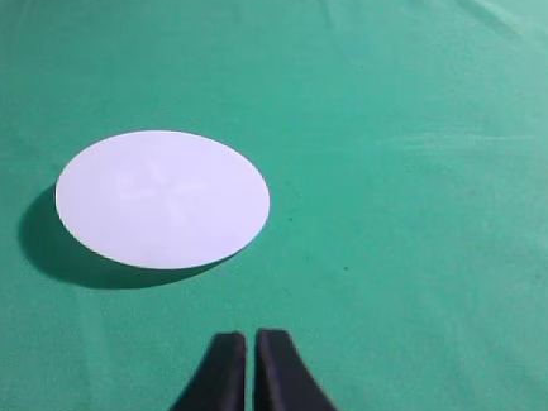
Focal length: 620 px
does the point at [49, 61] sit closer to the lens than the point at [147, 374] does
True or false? false
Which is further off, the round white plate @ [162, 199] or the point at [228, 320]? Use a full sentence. Out of the round white plate @ [162, 199] and the point at [228, 320], the one further from the camera is the round white plate @ [162, 199].
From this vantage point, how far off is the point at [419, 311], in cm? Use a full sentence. As far as I can tell, the point at [419, 311] is 29.1 cm from the camera.
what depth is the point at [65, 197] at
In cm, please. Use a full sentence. From the lens, the point at [65, 197] is about 33.2 cm away.
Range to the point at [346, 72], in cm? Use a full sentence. The z-distance from the camera to the point at [346, 72] is 47.6 cm.
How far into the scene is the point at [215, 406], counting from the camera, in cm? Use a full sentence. The image puts the point at [215, 406] at a depth of 8.7 cm.
